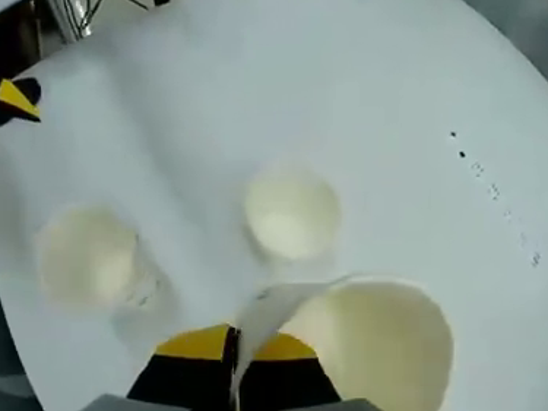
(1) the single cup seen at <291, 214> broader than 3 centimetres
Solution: Yes.
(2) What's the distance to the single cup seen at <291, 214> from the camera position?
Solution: 218 millimetres.
